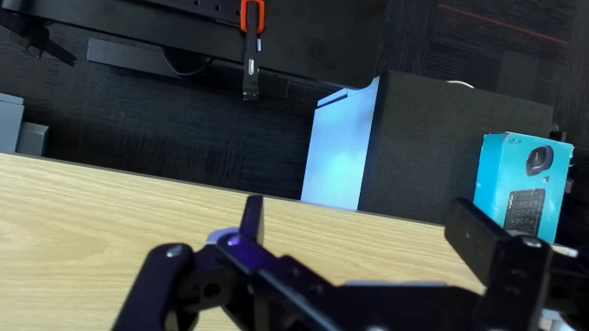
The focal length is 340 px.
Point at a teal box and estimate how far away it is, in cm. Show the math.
Pixel: (525, 179)
Opposite edges: (476, 175), (563, 194)
Size in the image = √((563 - 476)² + (194 - 175)²) = 89 px
Physical size ≈ 20.1 cm
Depth = focal length × physical size / size in the image = 340 × 20.1 / 89 = 76.8 cm
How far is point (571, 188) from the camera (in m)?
1.431
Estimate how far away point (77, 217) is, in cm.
39.0
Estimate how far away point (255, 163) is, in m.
1.218
